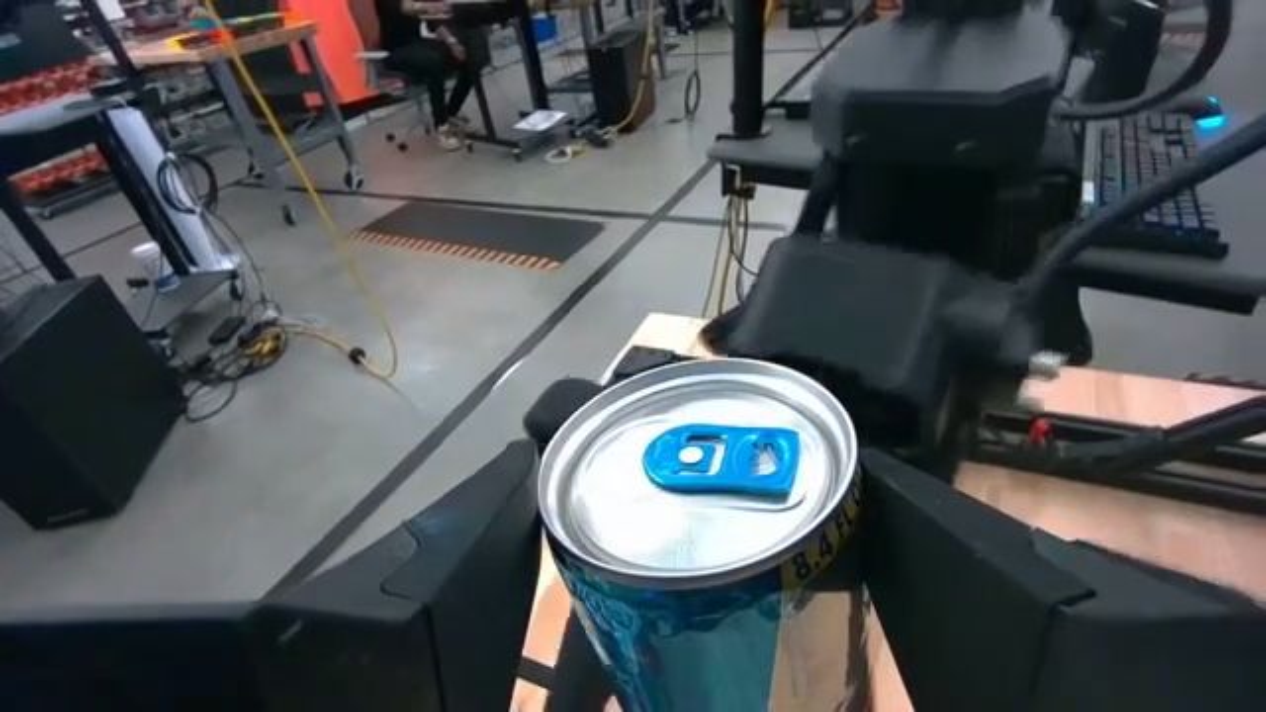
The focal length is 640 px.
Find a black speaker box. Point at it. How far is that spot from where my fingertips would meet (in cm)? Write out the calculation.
Where the fingertips would meet: at (698, 474), depth ≈ 11.0 cm
Black speaker box: at (90, 388), depth ≈ 199.1 cm
Ahead = object depth - fingertip depth = 199.1 - 11.0 = 188.1 cm
Right of the fingertips ≈ -173.4 cm
Down from the fingertips ≈ 6.4 cm
Straight-line distance = √(ahead² + right² + down²) = √(188.1² + (-173.4)² + 6.4²) = 255.9 cm
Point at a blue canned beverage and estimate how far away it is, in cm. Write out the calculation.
Position in the image: (701, 481)
Edge pixels: (551, 546), (851, 532)
Span in the image = √((851 - 551)² + (546 - 532)²) = 300 px
Actual span ≈ 4.3 cm
Depth = focal length · actual span / span in the image = 640 · 4.3 / 300 = 9.2 cm
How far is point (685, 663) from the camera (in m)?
0.091
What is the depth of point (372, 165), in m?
4.632
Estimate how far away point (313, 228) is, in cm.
379.8
